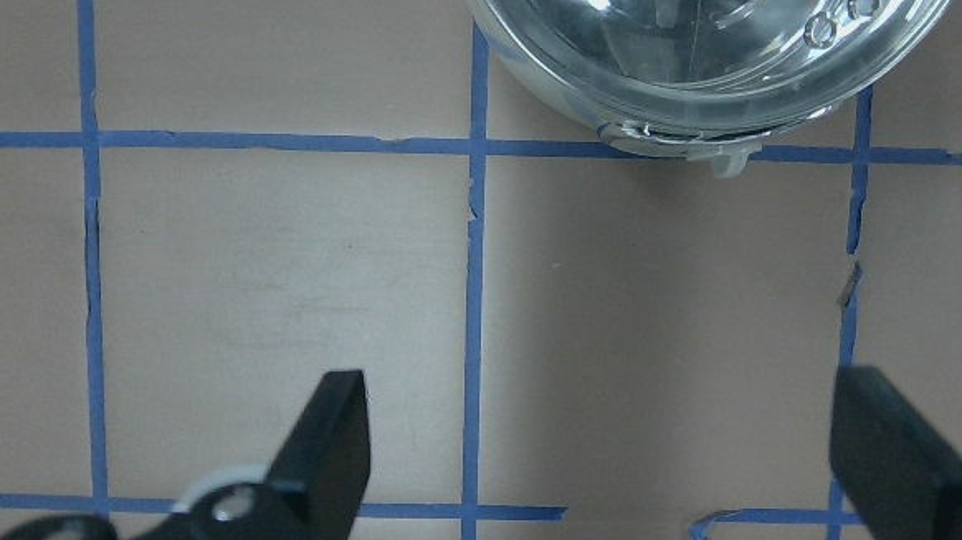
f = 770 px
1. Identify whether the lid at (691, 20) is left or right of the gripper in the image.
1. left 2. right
2.
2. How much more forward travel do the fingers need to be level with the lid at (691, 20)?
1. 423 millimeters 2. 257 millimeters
2.
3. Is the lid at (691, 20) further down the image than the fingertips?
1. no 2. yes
1.
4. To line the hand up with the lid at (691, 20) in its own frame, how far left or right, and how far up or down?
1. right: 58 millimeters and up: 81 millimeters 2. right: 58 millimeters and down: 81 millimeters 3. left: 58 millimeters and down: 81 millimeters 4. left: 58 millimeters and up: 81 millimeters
1.
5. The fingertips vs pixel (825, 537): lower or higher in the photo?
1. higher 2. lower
1.
